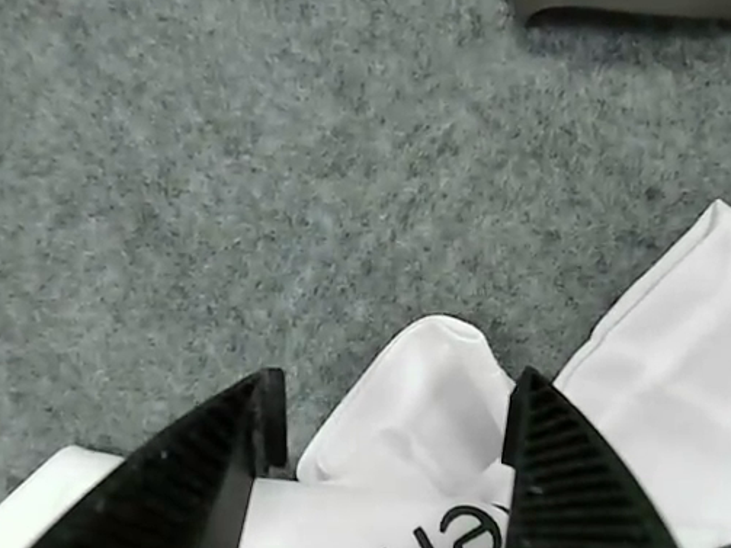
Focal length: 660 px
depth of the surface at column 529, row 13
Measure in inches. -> approximately 7 inches
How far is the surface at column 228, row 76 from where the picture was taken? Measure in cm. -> approximately 17 centimetres
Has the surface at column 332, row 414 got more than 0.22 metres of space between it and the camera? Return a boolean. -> false
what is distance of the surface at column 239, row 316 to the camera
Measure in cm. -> approximately 17 centimetres
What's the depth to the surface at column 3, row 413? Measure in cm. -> approximately 16 centimetres
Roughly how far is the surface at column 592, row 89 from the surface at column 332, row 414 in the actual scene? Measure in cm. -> approximately 11 centimetres
